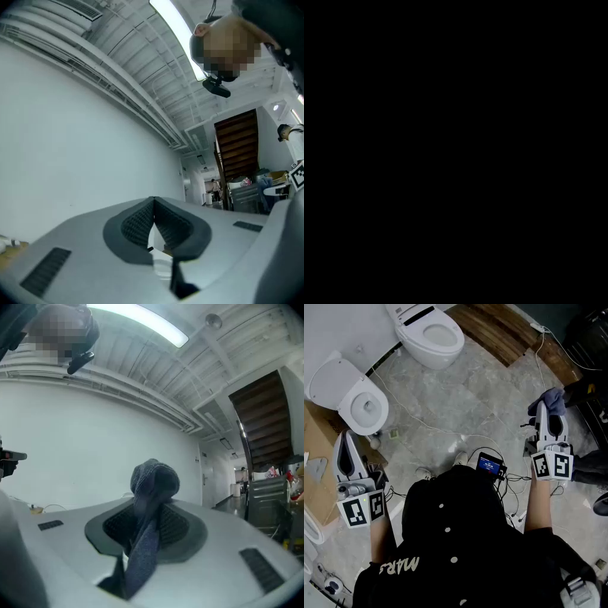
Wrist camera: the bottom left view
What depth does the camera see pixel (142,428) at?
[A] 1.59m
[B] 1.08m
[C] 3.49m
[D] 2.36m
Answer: A
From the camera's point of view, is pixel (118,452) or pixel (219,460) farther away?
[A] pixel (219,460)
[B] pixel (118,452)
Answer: A
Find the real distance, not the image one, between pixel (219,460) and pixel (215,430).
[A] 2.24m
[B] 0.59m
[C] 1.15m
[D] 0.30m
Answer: A
